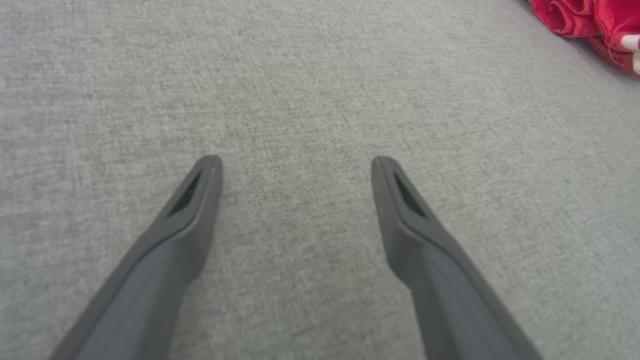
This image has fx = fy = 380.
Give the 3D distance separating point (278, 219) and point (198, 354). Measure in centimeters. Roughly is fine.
4 cm
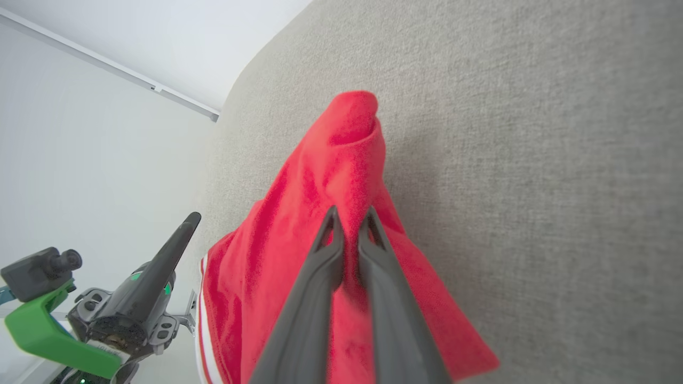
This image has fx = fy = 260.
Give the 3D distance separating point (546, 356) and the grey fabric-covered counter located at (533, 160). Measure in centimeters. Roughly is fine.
7 cm
